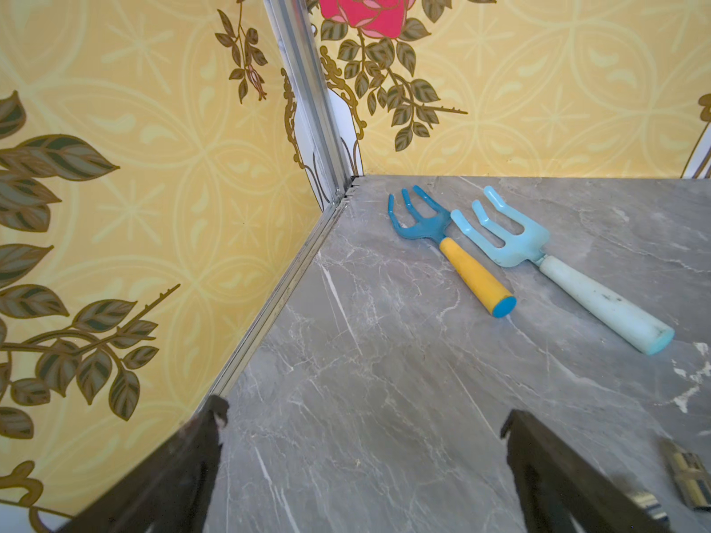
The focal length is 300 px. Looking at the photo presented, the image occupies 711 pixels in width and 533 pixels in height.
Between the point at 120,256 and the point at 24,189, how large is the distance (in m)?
0.072

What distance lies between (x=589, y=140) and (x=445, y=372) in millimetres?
346

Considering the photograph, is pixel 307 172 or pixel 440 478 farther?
pixel 307 172

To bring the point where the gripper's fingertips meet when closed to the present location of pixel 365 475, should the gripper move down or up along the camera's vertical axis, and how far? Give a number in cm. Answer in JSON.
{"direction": "down", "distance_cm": 9.6}

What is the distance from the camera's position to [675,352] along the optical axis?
0.739 feet

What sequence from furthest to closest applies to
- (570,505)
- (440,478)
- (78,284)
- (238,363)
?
(238,363) > (78,284) > (440,478) > (570,505)

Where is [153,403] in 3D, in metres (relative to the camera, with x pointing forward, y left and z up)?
(0.298, 0.198, -0.126)

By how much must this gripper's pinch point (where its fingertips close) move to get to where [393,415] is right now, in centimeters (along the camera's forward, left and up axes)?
(14.8, -3.0, -6.5)

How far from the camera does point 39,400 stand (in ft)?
0.737

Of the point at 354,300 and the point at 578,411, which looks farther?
the point at 354,300

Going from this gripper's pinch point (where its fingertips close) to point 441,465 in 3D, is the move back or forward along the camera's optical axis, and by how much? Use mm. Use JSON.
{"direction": "forward", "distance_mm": 118}

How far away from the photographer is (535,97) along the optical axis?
0.368 m

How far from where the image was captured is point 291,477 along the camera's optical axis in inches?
9.19

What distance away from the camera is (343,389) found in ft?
0.882

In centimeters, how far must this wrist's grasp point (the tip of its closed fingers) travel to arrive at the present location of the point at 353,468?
16.1

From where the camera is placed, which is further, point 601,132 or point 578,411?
point 601,132

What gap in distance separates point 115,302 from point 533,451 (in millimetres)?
312

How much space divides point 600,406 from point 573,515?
0.204 m

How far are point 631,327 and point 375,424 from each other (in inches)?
8.23

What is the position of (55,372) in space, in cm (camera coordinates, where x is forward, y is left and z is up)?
(23.0, 22.8, -7.5)

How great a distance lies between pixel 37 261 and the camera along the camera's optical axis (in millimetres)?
213

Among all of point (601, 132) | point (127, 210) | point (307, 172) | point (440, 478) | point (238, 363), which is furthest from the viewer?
point (307, 172)

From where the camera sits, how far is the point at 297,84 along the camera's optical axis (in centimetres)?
42.6

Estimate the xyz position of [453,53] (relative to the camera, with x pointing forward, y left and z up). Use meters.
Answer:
(0.369, -0.123, 0.252)

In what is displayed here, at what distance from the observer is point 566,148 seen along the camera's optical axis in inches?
15.36

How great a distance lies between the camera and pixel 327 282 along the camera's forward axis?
0.360 meters

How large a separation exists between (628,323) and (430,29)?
0.361m
